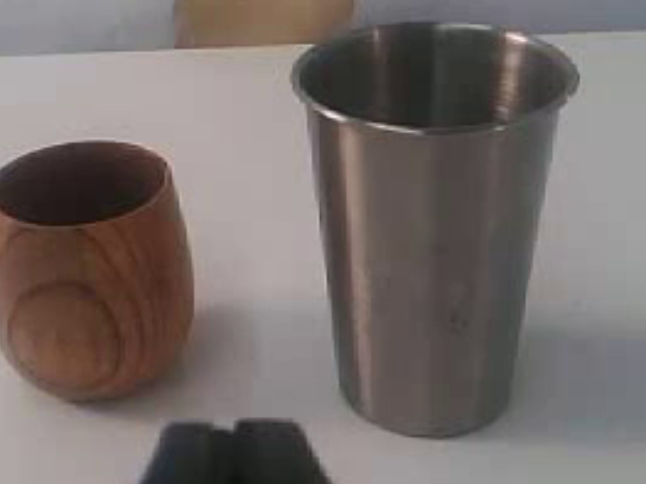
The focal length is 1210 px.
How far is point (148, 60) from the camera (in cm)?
70.8
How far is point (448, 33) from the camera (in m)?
0.398
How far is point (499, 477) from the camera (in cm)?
37.7
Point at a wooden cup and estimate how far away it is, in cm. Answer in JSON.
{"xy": [84, 232], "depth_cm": 37.8}
